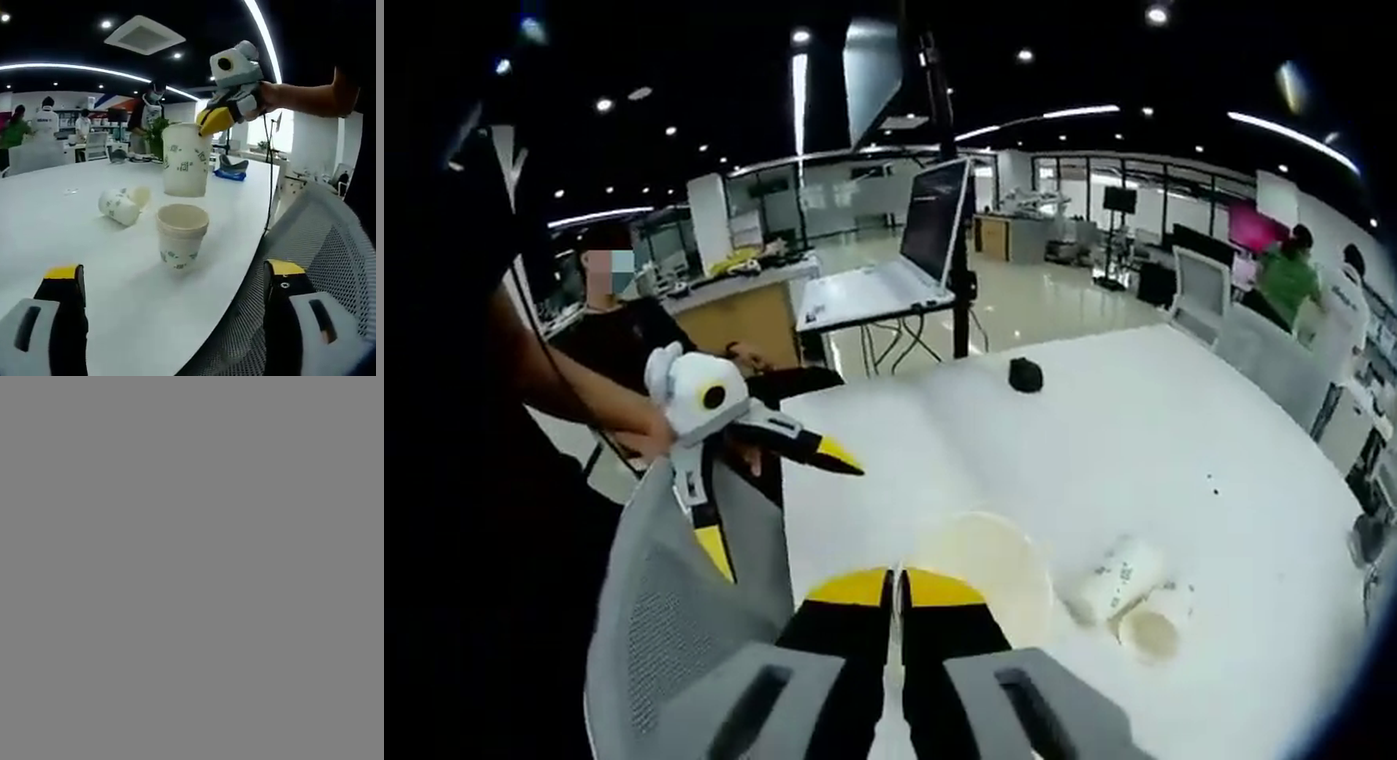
Operator: Camera-to-white table at [36, 227] range? Round it.
Robot: about 0.26 m
Operator: How far is pixel [234, 102] located from the white table at [36, 227]? Round it.
Robot: about 0.48 m
Operator: So which is further, pixel [74, 218] or pixel [175, 113]?
Robot: pixel [175, 113]
Operator: Now find how far pixel [238, 161] is from pixel [74, 218]. Round it.
Robot: about 1.53 m
Operator: So how far is pixel [92, 248] from pixel [175, 113]? Round it.
Robot: about 6.72 m
Operator: I wonder if pixel [92, 248] is further away from the camera than pixel [198, 322].
Robot: yes
Operator: Depth estimate for pixel [234, 102], please. Round it.
Robot: about 0.19 m
Operator: Is pixel [196, 81] or is pixel [238, 161] the farther one from the camera?
Robot: pixel [196, 81]
